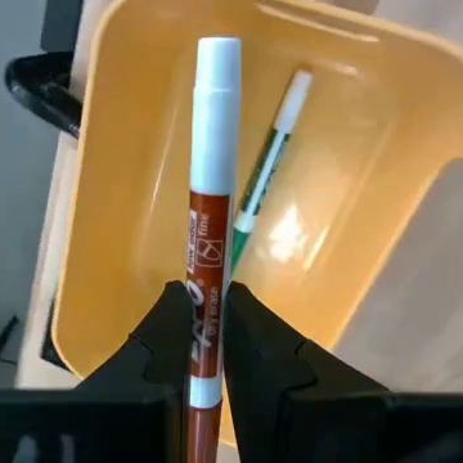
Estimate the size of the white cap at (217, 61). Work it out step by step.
True size ≈ 1.0 cm
Opposite edges: (217, 37), (217, 90)
Size in the image = 90 - 37 = 53 px
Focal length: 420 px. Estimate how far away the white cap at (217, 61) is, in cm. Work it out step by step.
Depth = focal length * true size / size in the image = 420 * 1.0 / 53 = 7.9 cm
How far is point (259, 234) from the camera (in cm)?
24.9
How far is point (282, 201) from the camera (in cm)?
23.7
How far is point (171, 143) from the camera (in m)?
0.24
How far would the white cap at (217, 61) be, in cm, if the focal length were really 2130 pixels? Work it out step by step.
Depth = focal length * true size / size in the image = 2130 * 1.0 / 53 = 40.2 cm
